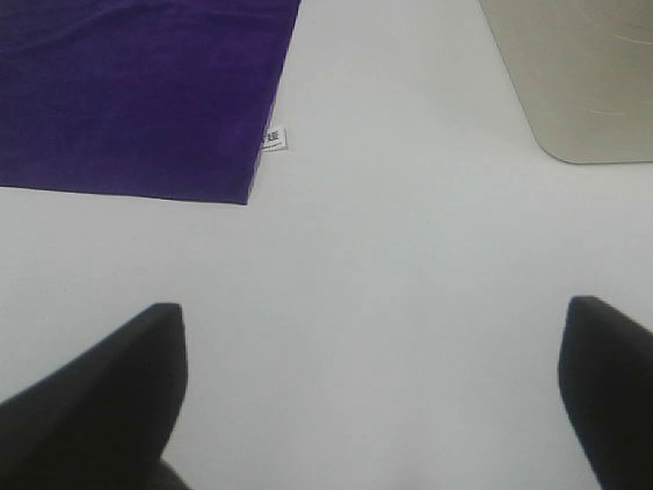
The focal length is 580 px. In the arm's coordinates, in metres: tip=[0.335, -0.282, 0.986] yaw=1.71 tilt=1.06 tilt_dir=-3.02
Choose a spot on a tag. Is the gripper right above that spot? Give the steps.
Tag: pixel (275, 141)
Where the gripper would land: below the image
Error right in the image ≈ -0.063 m
Error up in the image ≈ 0.284 m
Image right, in the arm's axes = (cos(yaw), sin(yaw)) = (cos(1.71), sin(1.71)) = (-0.139, 0.990)
Image up, in the arm's axes = (-sin(yaw), cos(yaw)) = (-0.990, -0.139)
Move = error right · image right + error up · image up = -0.063 · (-0.139, 0.990) + 0.284 · (-0.990, -0.139) = (-0.272, -0.102) m
Goal = tip + move = (0.335, -0.282) + (-0.272, -0.102) = (0.063, -0.384) m
Distance to move = √((-0.272)² + (-0.102)²) = 0.290 m
Lined up (within 0.02 m)? 0.290 ≥ 0.02, so no
